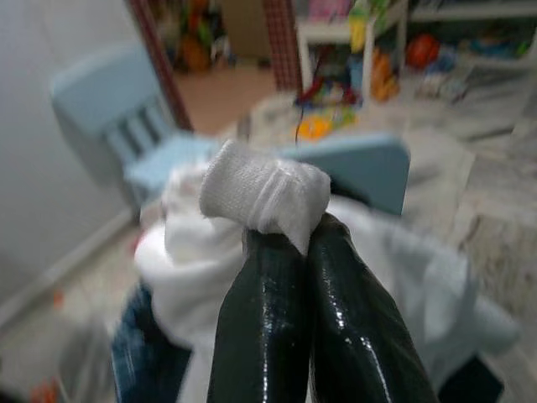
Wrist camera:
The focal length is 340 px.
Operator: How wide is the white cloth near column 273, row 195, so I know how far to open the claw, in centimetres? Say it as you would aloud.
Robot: Two centimetres.
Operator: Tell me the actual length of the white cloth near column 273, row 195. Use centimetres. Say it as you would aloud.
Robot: Three centimetres.
